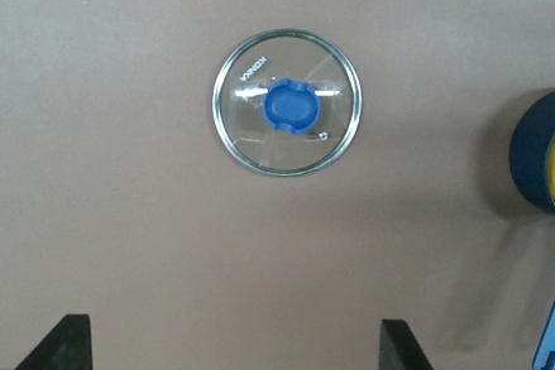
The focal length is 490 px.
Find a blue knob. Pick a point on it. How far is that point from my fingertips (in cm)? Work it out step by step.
Where the fingertips would meet: pixel (236, 347), depth: about 16.4 cm
Blue knob: pixel (292, 105), depth: about 52.4 cm
Ahead = object depth - fingertip depth = 52.4 - 16.4 = 36.0 cm
Right of the fingertips: about 3.8 cm
Down from the fingertips: about -12.3 cm
Straight-line distance = sqrt(ahead^2 + right^2 + down^2) = sqrt(36.0^2 + 3.8^2 + (-12.3)^2) = 38.2 cm
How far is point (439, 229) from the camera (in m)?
0.615
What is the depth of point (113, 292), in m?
0.604
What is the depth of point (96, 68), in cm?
55.5
